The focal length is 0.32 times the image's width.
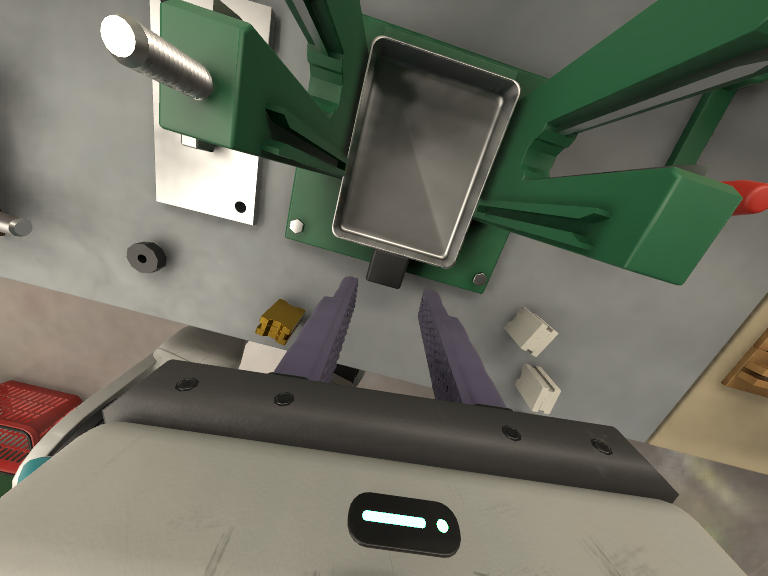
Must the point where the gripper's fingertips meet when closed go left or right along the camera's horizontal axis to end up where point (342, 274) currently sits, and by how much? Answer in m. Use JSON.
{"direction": "left", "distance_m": 0.046}

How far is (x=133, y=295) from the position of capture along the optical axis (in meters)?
0.291

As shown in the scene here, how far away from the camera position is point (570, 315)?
11.22 inches

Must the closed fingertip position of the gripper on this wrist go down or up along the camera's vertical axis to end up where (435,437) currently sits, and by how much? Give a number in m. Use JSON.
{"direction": "down", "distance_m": 0.028}

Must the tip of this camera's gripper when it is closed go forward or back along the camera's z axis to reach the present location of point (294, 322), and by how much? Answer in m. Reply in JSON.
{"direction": "forward", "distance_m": 0.053}

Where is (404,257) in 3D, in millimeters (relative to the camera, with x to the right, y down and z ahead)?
(17, -26, 230)

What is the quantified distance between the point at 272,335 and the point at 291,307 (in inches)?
1.47

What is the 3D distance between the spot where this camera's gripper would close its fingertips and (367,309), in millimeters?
85

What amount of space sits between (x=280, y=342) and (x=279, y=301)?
4.8cm

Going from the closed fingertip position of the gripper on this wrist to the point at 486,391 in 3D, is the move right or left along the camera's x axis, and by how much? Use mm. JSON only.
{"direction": "right", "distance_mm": 34}

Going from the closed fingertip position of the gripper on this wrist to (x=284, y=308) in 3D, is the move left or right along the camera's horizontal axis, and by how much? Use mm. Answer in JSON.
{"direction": "left", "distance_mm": 104}

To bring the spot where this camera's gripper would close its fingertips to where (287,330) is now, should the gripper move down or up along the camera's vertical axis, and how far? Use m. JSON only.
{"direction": "down", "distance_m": 0.031}

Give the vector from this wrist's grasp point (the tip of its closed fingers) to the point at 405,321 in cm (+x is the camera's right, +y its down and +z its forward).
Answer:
(2.0, 2.8, 8.4)

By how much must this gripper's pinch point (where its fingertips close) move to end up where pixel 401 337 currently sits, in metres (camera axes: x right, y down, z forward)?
(0.016, 0.047, 0.091)

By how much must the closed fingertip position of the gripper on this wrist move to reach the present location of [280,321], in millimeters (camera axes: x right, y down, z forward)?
(-100, 24, 44)

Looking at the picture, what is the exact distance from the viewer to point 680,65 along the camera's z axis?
8.2cm

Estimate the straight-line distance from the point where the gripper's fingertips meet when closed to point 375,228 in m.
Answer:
0.074

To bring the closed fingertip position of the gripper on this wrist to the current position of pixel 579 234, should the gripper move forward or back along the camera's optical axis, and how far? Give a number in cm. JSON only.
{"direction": "back", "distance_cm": 10.6}

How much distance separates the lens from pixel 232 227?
264 mm

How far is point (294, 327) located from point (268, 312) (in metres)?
0.028
